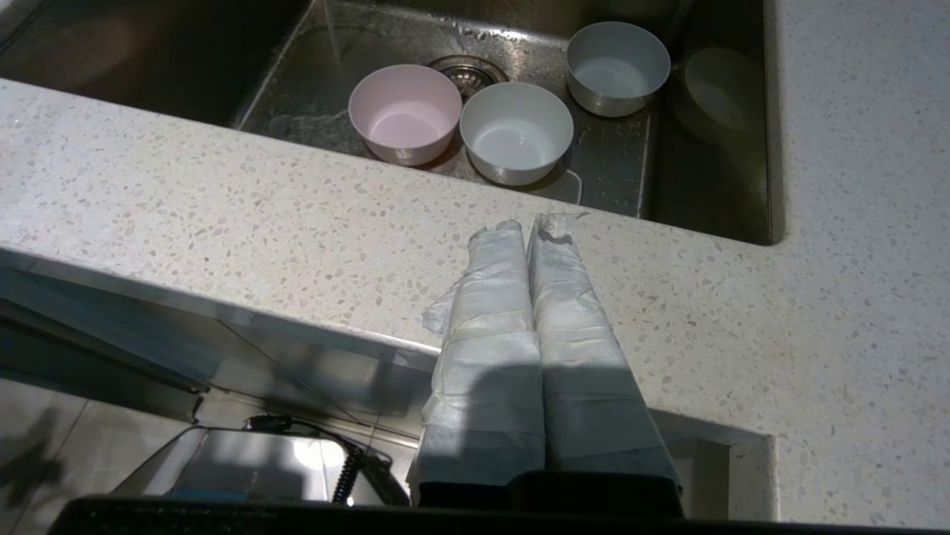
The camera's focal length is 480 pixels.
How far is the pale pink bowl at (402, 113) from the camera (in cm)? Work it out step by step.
Real span ~ 12.3 cm
Opposite edges: (349, 100), (455, 126)
Span in the image = sqrt((455 - 349)**2 + (126 - 100)**2) = 109 px
Distance = focal length * real span / span in the image = 480 * 12.3 / 109 = 54.2 cm
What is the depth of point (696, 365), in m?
0.228
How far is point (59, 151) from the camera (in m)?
0.271
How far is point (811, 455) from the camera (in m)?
0.211
